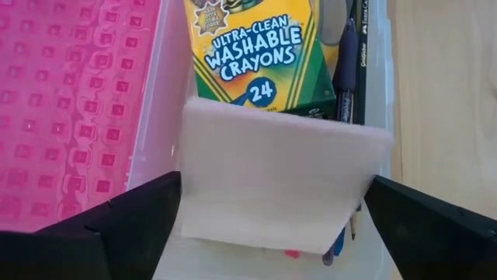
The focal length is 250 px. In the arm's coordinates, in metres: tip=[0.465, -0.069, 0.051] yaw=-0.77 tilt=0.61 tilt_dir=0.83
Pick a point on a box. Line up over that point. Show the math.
Box: at (376, 92)
Going straight down, the gripper lands at: (273, 186)
Error right in the image ≈ 0.062 m
Error up in the image ≈ 0.056 m
Image right, in the arm's axes = (cos(yaw), sin(yaw)) = (cos(-0.77), sin(-0.77)) = (0.718, -0.696)
Image up, in the arm's axes = (-sin(yaw), cos(yaw)) = (0.696, 0.718)
Move = error right × image right + error up × image up = 0.062 × (0.718, -0.696) + 0.056 × (0.696, 0.718) = (0.083, -0.003) m
Target = tip + move = (0.465, -0.069) + (0.083, -0.003) = (0.548, -0.072) m
Distance to move = √(0.083² + (-0.003)²) = 0.083 m
Already lined up (within 0.02 m)? 0.083 ≥ 0.02, so no
